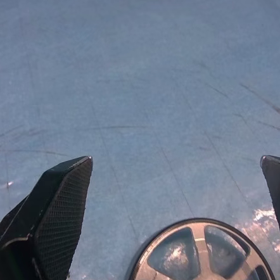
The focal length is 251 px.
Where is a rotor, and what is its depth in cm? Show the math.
Pixel: (201, 256)
Edges: (138, 252), (260, 252)
Apparent size = 260 − 138 = 122 px
Physical size ≈ 7.7 cm
Distance from the camera = focal length × physical size ÷ apparent size = 251 × 7.7 ÷ 122 = 15.8 cm
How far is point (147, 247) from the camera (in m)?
0.165
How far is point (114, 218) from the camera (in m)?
0.184
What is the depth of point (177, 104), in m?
0.237
